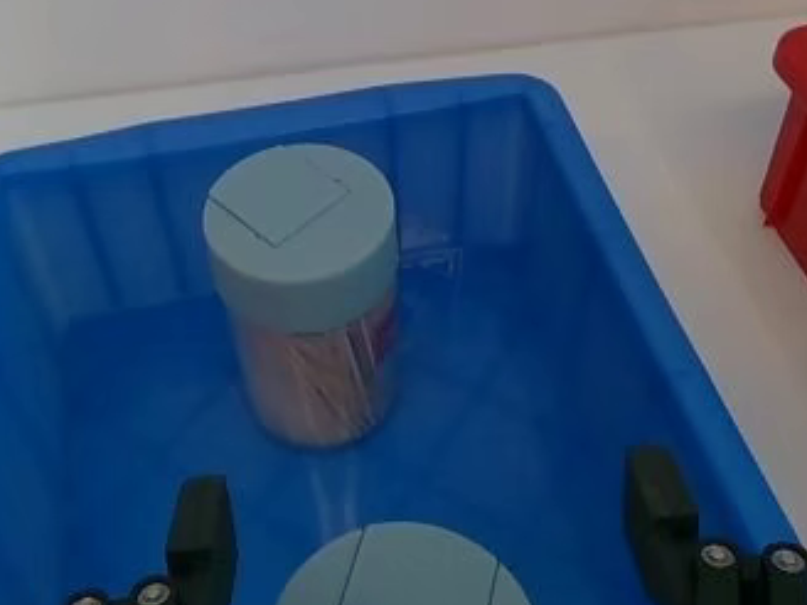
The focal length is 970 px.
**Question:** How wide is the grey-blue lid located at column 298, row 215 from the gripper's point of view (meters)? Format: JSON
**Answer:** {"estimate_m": 0.046}

